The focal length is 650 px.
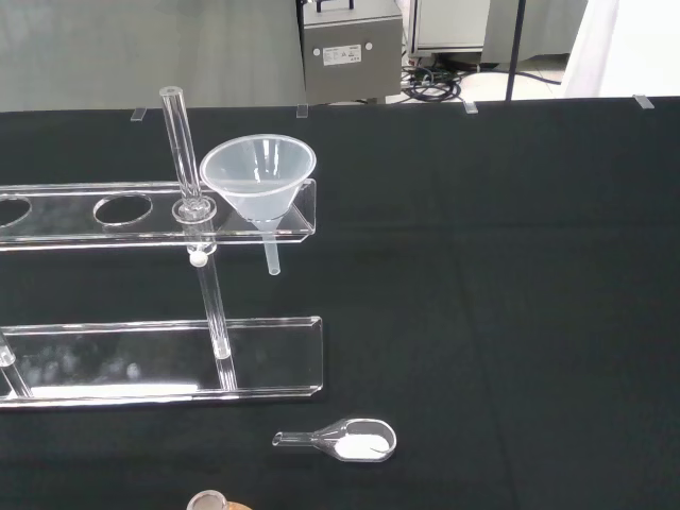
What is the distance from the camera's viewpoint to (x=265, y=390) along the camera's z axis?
615 mm

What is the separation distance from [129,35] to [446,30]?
1014mm

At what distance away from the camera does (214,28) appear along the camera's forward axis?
170.1cm

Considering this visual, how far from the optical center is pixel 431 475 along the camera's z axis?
54.8 cm

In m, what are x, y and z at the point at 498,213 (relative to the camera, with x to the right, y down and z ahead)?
(0.199, -0.055, 0.831)

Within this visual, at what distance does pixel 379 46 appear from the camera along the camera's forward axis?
168.9 cm

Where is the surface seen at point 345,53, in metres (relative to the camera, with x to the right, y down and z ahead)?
(0.007, -0.523, 1.680)

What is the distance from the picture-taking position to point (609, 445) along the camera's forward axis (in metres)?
0.571

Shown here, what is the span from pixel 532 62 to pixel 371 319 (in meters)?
1.946

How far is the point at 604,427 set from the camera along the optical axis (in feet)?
1.921

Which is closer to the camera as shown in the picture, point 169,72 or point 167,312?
point 167,312

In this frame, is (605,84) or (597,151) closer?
(597,151)

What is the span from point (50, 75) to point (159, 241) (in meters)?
1.424

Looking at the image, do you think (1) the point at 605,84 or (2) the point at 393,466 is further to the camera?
(1) the point at 605,84

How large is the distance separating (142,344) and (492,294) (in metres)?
0.374

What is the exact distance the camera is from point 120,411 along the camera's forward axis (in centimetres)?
59.9

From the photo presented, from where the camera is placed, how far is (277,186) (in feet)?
1.700
